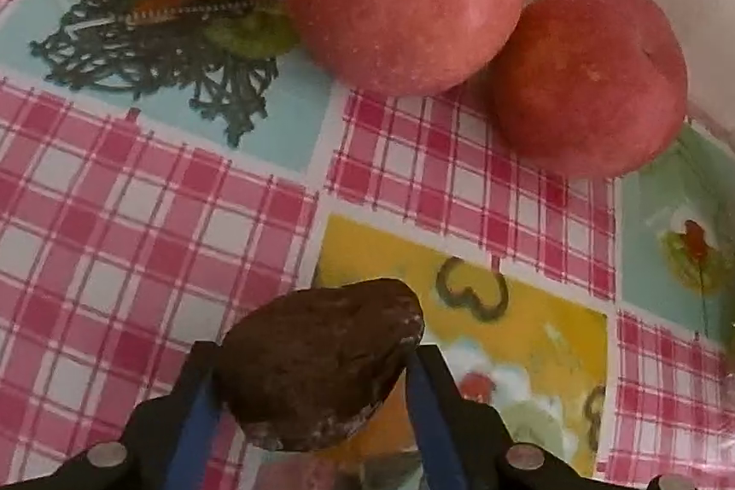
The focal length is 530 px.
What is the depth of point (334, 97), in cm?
17.2
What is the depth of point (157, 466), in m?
0.072
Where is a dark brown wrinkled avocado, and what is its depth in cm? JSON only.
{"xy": [302, 370], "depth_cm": 10.3}
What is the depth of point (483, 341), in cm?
15.3
